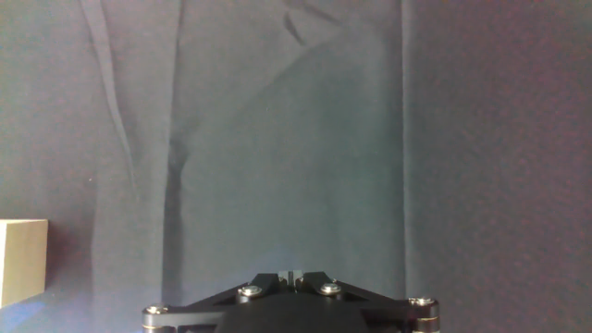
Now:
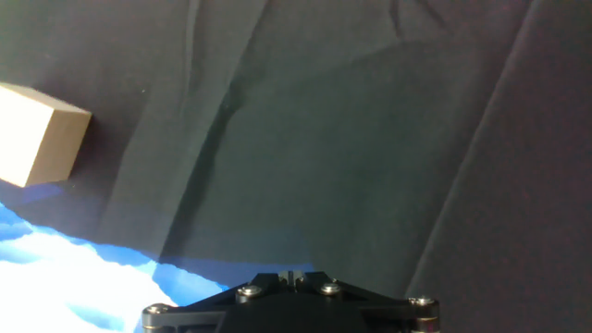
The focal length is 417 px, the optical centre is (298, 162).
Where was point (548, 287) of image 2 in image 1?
[527, 208]
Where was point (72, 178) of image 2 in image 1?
[49, 287]
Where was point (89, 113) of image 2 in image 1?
[45, 220]
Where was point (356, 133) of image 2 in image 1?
[301, 140]
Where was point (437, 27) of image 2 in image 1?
[332, 25]
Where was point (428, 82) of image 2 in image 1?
[344, 73]
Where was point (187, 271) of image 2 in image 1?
hidden
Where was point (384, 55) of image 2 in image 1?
[297, 64]
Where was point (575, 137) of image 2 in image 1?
[488, 70]
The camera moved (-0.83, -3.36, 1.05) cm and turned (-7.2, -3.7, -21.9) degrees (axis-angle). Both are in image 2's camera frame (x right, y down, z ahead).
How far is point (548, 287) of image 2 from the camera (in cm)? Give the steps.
Same point in image 1: (527, 208)
Lens distortion: small
With the camera's turn undone = (527, 208) rotated by (7.2, 3.7, 21.9) degrees = (533, 246)
Shift in y = 246 - 287 = -41 px
Pixels from centre = 246 - 162 = 84 px
Depth = (focal length * move down - pixels from centre * move ahead) / shift = (417 * (-3.36) - 84 * 1.05) / (-41) = (-1401.12 - 88.2) / (-41) = -1489.32 / (-41) = 36.3 cm
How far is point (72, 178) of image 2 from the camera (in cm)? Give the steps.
Same point in image 1: (49, 287)
Lens distortion: small
With the camera's turn undone = (49, 287) rotated by (7.2, 3.7, 21.9) degrees = (70, 139)
Shift in y = 139 - 178 = -39 px
Pixels from centre = 139 - 162 = -23 px
Depth = (focal length * move down - pixels from centre * move ahead) / shift = (417 * (-3.36) - (-23) * 1.05) / (-39) = (-1401.12 - (-24.15)) / (-39) = -1376.97 / (-39) = 35.3 cm
